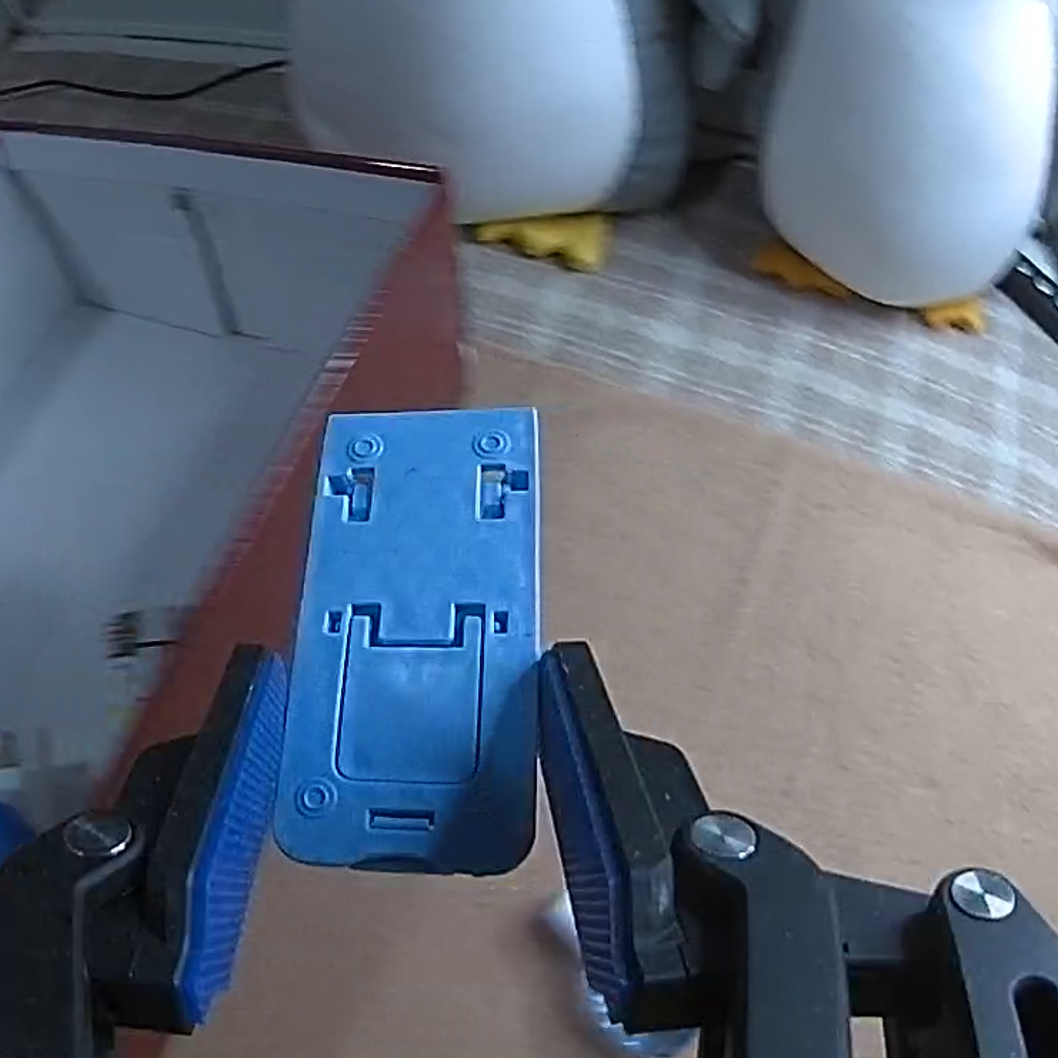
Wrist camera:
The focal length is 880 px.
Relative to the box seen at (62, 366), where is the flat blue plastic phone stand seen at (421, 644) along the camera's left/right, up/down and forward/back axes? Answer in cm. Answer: 14.9 centimetres right, 6.0 centimetres down, 23.4 centimetres back.
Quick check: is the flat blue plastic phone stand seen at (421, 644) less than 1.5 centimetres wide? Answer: No.
